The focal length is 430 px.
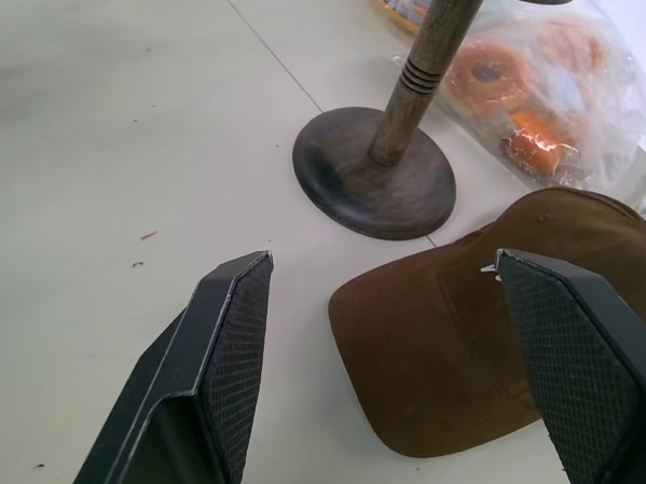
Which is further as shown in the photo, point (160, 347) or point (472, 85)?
point (472, 85)

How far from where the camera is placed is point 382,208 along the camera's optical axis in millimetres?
347

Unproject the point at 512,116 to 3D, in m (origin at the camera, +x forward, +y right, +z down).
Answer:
(0.413, 0.185, -0.122)

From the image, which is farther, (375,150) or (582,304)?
(375,150)

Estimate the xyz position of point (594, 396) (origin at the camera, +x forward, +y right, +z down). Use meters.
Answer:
(0.065, 0.042, 0.024)

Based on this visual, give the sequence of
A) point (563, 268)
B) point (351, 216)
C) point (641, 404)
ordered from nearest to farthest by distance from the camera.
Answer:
point (641, 404) < point (563, 268) < point (351, 216)

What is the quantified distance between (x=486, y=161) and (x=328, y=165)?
0.583 feet

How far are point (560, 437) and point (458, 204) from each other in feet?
1.08

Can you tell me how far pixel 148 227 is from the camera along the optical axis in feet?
0.96

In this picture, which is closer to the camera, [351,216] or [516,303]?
[516,303]

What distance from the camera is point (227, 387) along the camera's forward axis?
6.6cm

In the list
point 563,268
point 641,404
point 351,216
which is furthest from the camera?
point 351,216

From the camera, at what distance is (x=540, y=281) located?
0.08 meters

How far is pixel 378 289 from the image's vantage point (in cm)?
30.5

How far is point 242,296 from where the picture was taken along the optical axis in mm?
76

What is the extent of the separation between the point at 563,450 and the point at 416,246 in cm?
28.1

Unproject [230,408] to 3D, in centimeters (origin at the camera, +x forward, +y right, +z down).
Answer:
(6.7, -1.5, 2.6)

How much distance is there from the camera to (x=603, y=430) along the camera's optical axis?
6.3 centimetres

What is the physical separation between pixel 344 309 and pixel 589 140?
1.116 ft

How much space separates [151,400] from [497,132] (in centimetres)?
42.1

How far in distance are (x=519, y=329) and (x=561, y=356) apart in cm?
1.8

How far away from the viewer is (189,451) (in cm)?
6.1

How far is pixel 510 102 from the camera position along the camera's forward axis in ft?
1.36
